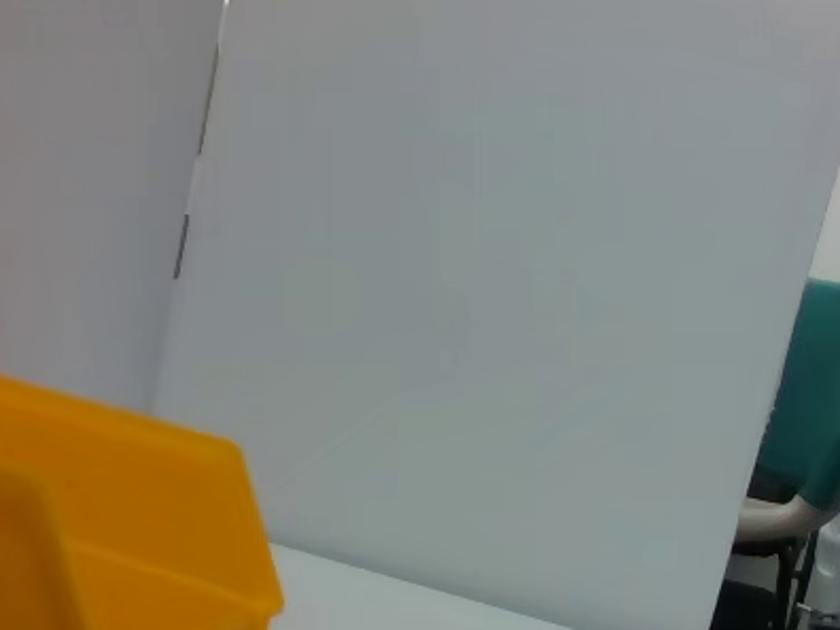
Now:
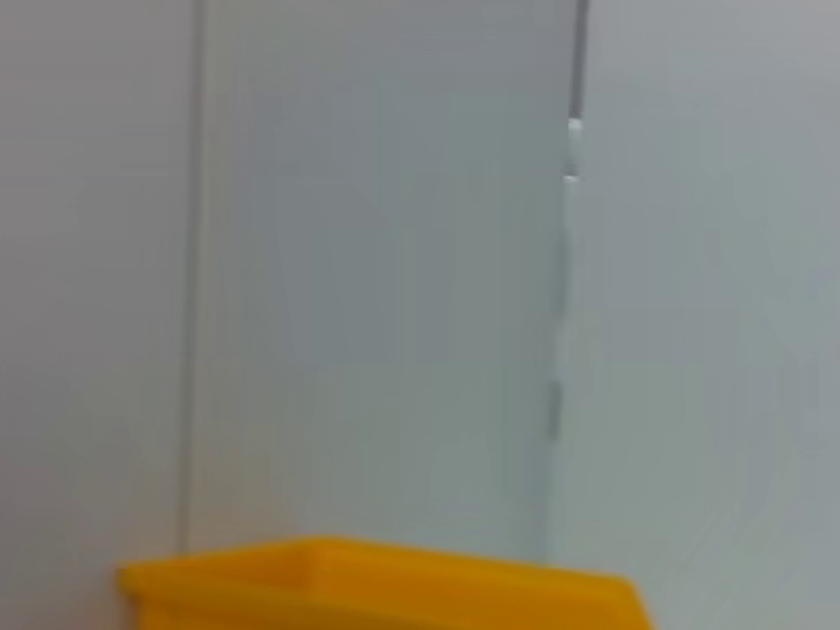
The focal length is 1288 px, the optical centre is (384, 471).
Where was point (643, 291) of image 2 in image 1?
[293, 141]
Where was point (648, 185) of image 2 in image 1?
[313, 27]
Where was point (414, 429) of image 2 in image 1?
[23, 245]
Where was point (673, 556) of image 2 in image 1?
[284, 423]
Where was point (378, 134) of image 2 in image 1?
out of view
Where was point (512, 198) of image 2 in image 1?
[167, 6]
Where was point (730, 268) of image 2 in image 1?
[384, 134]
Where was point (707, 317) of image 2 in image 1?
[353, 181]
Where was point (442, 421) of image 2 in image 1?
[56, 241]
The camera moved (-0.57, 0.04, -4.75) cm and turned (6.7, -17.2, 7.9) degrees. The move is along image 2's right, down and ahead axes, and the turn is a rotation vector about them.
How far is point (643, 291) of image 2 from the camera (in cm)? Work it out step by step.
In image 1: (293, 141)
Lens distortion: small
Without the rotation = (293, 141) rotated by (-6.7, 17.2, -7.9) degrees = (647, 282)
Disparity in y = 282 - 291 = -9 px, too small to triangulate
Depth by eye ≈ 89.2 cm
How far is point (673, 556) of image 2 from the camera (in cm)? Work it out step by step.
In image 1: (284, 423)
Lens distortion: small
Without the rotation = (284, 423) rotated by (-6.7, 17.2, -7.9) degrees = (680, 562)
Disparity in x = 680 - 673 = 7 px, too small to triangulate
Depth by eye ≈ 89.4 cm
